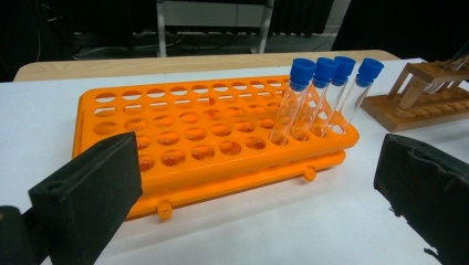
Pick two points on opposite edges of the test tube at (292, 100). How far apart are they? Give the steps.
True span: about 7.4 cm
Endpoints: (279, 145), (306, 58)
Apparent span = sqrt((306 - 279)^2 + (145 - 58)^2) = 91 px
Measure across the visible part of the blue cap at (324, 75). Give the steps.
True span: about 2.2 cm
Endpoints: (321, 87), (329, 58)
Apparent span = sqrt((329 - 321)^2 + (87 - 58)^2) = 30 px
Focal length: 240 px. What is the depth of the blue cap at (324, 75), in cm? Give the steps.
Distance = focal length * true span / apparent span = 240 * 2.2 / 30 = 17.6 cm
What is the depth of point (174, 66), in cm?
42.3
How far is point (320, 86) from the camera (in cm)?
18.5
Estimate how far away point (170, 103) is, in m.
0.23
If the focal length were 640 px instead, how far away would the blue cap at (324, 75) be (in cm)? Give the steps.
Distance = focal length * true span / apparent span = 640 * 2.2 / 30 = 46.9 cm
